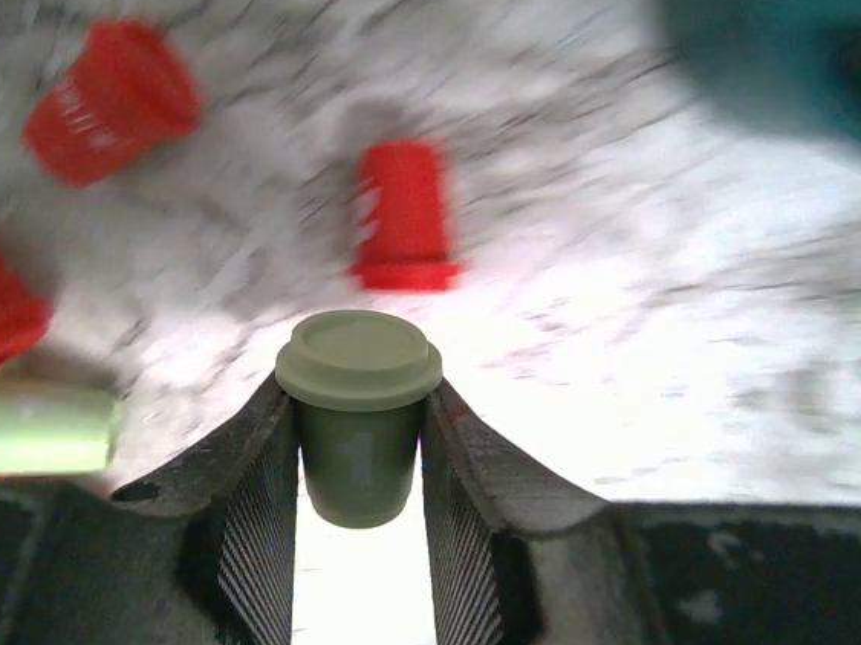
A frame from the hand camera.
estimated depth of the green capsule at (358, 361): 5.0 inches
